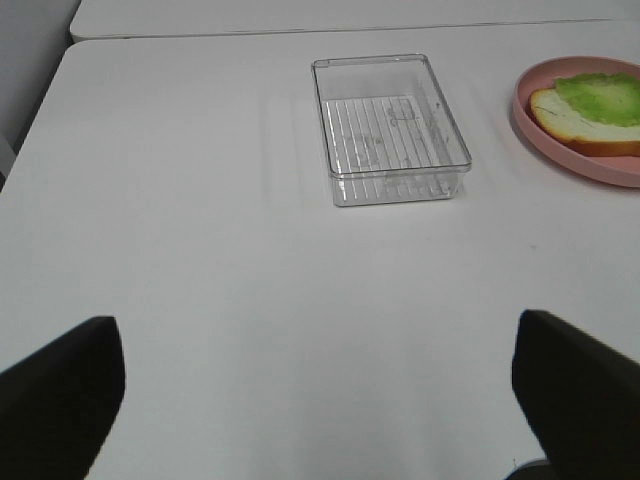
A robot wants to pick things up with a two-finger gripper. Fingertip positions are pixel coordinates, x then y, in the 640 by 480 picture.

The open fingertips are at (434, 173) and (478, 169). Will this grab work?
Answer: No

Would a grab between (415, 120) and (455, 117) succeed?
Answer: Yes

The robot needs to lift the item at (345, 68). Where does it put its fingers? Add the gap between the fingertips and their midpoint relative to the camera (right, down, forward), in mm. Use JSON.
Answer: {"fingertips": [[410, 122], [456, 107]], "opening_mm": 60, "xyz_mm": [128, -114, 546]}

